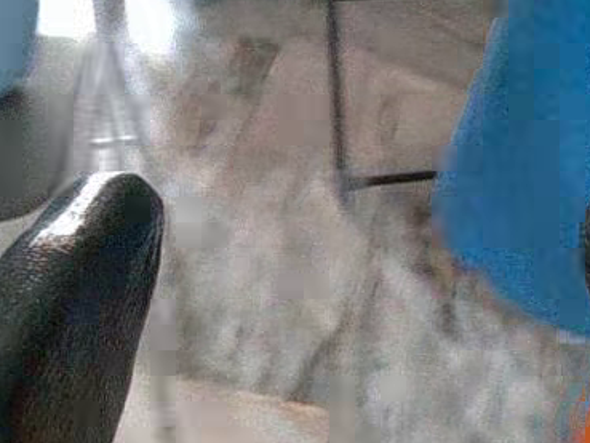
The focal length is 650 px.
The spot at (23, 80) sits 77.7 cm from the camera.
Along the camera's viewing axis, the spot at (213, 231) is 112.2 cm out.
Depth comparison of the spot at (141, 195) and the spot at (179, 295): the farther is the spot at (179, 295).
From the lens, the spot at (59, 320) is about 6.9 cm away.
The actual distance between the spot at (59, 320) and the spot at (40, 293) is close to 0.4 cm.
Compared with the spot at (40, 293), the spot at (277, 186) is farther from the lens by 112.1 cm.
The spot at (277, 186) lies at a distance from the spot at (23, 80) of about 51.5 cm.
